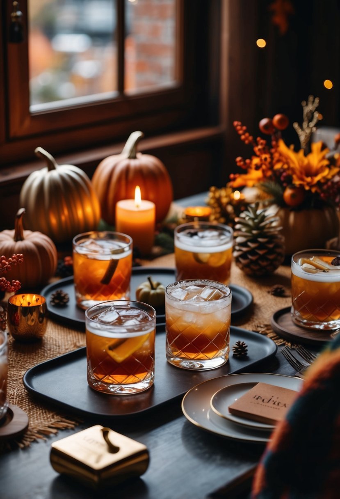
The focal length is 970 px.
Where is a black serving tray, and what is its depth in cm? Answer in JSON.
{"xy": [165, 387], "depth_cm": 114.9}
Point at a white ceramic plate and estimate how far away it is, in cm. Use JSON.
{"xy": [222, 424], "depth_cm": 106.4}
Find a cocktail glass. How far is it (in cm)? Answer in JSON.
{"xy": [120, 346], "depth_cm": 112.2}
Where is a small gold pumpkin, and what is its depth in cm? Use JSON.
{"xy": [60, 200], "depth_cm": 164.3}
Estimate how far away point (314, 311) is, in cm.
132.1
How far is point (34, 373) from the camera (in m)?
1.184
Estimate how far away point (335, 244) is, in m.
1.610
